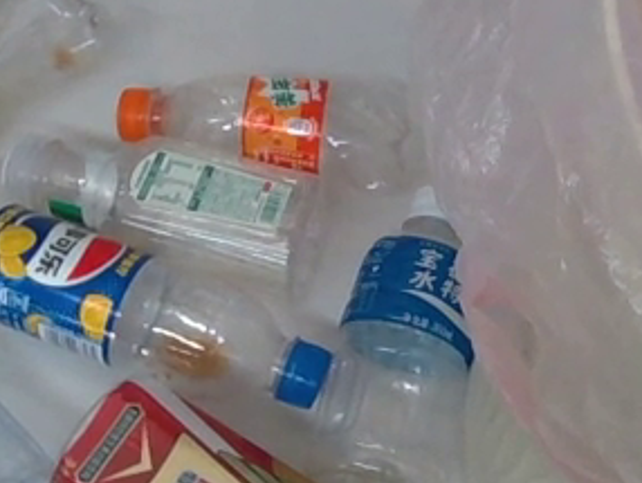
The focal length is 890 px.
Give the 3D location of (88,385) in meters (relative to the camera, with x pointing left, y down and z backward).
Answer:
(0.115, 0.071, -0.443)

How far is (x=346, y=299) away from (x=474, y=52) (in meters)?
0.29

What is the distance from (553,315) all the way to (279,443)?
25.7cm

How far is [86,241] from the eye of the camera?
41.9cm

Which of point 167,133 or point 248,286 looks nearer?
point 248,286

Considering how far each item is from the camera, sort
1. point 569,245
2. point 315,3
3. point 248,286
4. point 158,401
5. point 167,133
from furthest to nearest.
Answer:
1. point 315,3
2. point 167,133
3. point 248,286
4. point 158,401
5. point 569,245

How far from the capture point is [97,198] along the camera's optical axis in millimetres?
444

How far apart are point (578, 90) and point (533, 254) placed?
0.03 meters

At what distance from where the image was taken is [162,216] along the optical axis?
0.43 metres

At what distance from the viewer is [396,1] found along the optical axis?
570 mm

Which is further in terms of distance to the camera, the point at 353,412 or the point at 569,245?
the point at 353,412

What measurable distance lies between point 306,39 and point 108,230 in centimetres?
19.1

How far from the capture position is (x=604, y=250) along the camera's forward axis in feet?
0.51

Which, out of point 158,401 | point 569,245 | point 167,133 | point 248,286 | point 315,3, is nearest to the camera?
point 569,245

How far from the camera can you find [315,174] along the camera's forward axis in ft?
1.51

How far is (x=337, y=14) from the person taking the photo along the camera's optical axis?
0.56 m

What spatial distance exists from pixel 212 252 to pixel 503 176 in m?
0.27

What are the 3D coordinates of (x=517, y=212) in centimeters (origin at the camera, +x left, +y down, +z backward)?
(-3.9, -0.6, -17.1)

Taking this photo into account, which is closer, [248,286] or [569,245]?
[569,245]

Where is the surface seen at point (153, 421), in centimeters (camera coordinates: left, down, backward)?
(6.9, 7.5, -37.1)

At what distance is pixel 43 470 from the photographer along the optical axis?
0.39 meters

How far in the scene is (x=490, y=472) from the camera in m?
0.39
